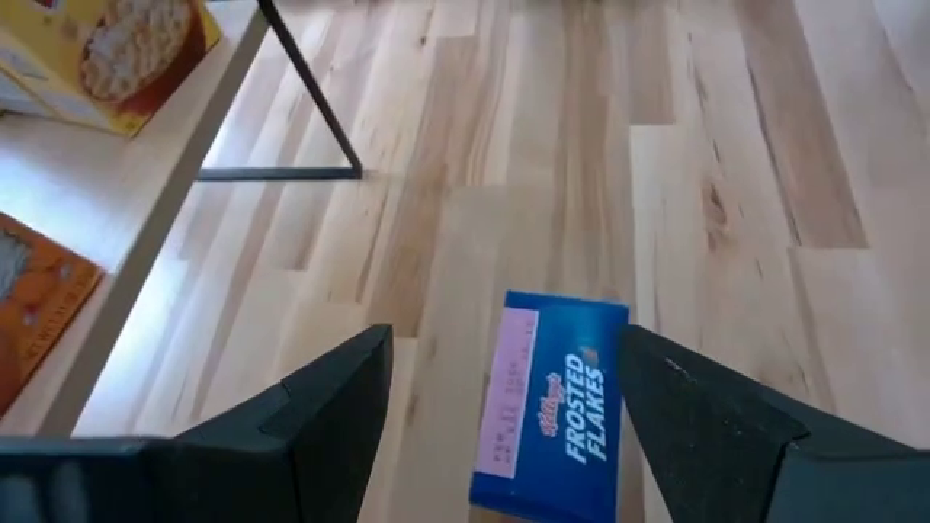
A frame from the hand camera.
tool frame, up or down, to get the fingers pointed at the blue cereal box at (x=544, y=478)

Move down.

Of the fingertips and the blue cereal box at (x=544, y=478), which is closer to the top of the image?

The fingertips are closer to the top edge than the blue cereal box at (x=544, y=478).

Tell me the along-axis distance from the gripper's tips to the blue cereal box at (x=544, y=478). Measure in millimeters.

Estimated 12mm.

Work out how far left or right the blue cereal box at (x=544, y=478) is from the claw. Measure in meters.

Approximately 0.012m to the right.

